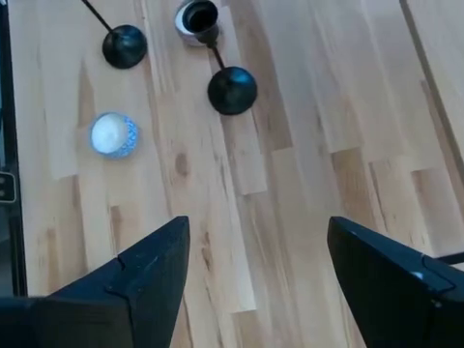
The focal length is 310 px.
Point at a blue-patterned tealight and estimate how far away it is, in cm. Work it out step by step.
Pixel: (114, 130)
Edges: (90, 129), (137, 141)
Apparent size = sqrt((137 - 90)^2 + (141 - 129)^2) = 49 px
Physical size ≈ 6.6 cm
Distance from the camera = focal length * physical size / apparent size = 310 * 6.6 / 49 = 41.8 cm
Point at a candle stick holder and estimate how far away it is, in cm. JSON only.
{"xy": [125, 43], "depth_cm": 45.3}
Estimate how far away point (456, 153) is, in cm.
25.4
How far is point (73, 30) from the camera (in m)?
0.493
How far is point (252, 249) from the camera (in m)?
0.407
